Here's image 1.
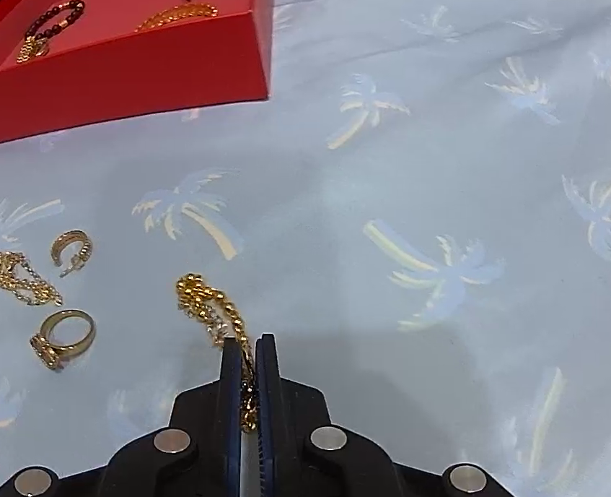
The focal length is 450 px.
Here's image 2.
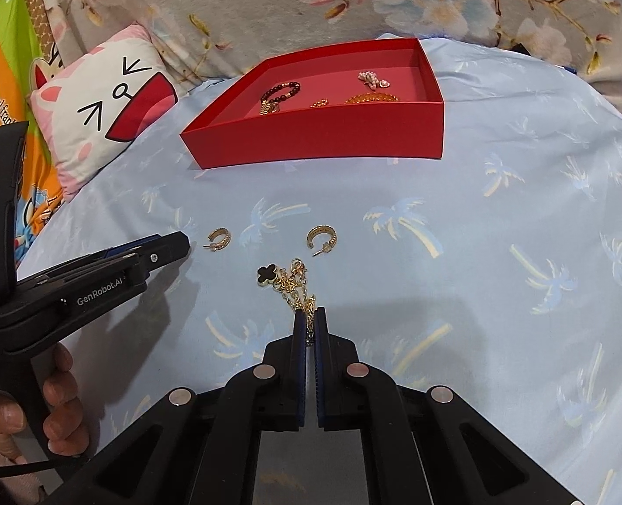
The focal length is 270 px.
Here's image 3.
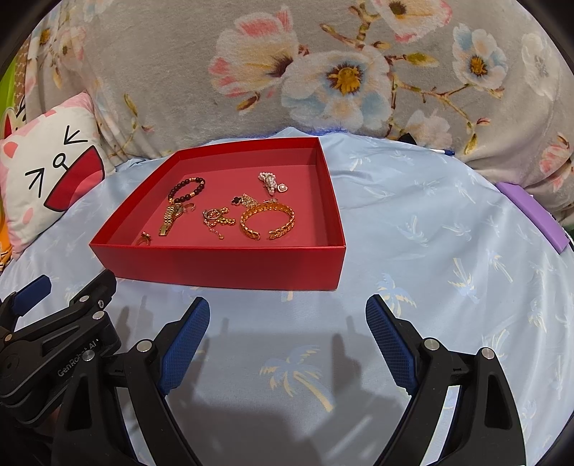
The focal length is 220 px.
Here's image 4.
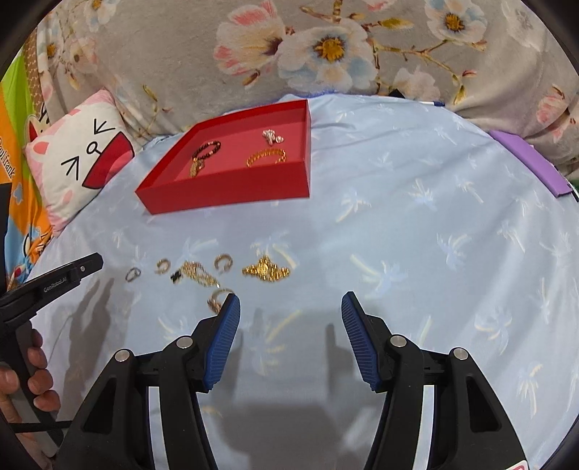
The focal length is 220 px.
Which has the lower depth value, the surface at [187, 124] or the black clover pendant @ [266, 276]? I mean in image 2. the black clover pendant @ [266, 276]
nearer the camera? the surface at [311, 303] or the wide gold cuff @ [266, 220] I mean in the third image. the surface at [311, 303]
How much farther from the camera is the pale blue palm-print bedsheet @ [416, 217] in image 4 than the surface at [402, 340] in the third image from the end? 89 millimeters
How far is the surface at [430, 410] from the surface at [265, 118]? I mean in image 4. 487 millimeters
